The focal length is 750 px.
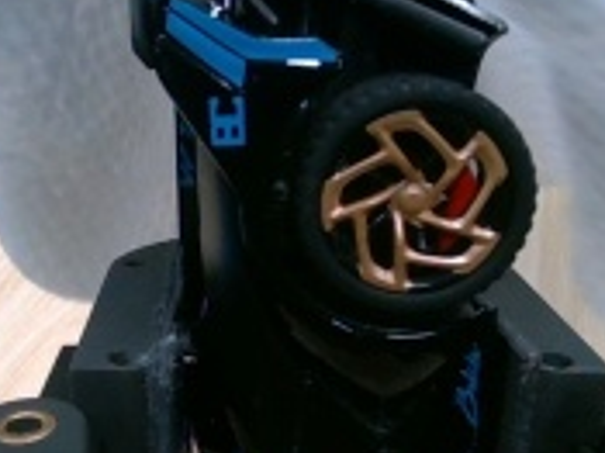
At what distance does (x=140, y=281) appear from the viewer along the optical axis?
90mm

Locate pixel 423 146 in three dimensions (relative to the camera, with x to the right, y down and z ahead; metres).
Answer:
(0.011, -0.008, 0.074)

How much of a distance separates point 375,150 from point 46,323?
20.4 cm

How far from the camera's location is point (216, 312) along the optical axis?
8.4 centimetres

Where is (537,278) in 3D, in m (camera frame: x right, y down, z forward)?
(0.077, 0.017, 0.254)

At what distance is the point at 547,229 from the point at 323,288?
0.22 meters

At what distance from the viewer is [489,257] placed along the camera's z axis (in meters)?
0.08

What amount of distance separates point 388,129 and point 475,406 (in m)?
0.03

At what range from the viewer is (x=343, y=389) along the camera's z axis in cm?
7.8

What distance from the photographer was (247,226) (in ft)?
0.25

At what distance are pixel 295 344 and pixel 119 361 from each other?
0.02m

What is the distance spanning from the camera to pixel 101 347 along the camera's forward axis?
0.07m

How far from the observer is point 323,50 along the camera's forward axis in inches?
2.86

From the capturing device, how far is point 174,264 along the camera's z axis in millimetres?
95

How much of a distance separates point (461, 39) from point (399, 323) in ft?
0.10

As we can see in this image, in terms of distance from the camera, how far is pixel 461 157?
7.3cm

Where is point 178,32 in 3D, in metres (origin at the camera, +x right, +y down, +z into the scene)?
(-0.013, -0.019, 0.075)
